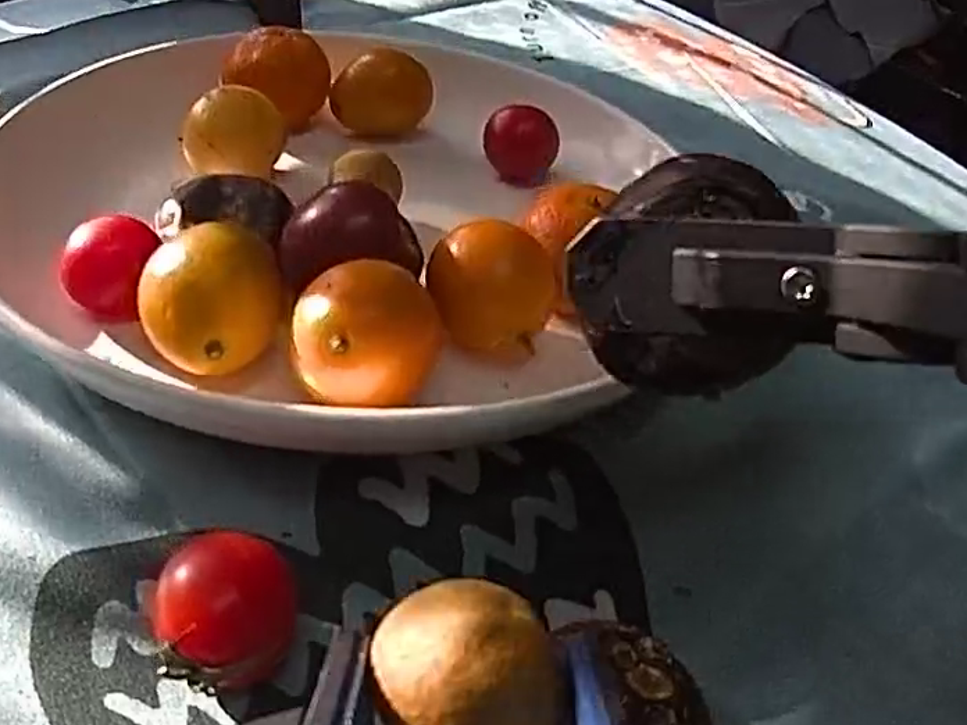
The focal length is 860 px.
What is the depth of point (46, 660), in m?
0.165
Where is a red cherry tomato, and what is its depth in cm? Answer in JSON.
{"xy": [224, 595], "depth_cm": 15.9}
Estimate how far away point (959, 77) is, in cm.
92.7
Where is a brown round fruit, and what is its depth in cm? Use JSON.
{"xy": [467, 690], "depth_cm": 11.4}
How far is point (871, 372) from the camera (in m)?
0.281
